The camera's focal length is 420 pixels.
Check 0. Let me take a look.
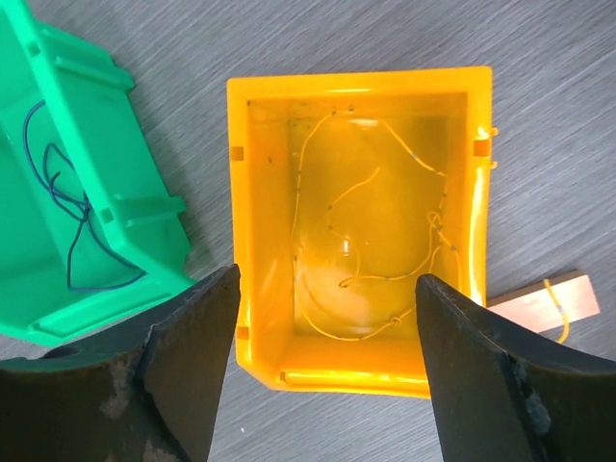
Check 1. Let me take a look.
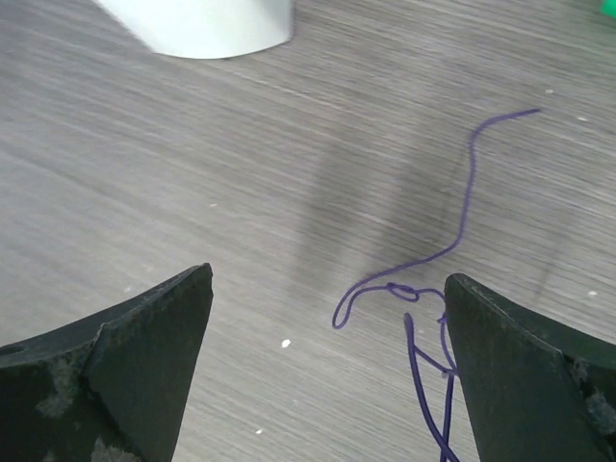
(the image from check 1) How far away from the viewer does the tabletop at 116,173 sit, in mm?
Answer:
281 mm
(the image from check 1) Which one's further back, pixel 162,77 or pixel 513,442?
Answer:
pixel 162,77
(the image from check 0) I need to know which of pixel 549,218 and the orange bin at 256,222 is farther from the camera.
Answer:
pixel 549,218
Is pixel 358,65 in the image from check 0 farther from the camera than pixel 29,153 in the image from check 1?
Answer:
no
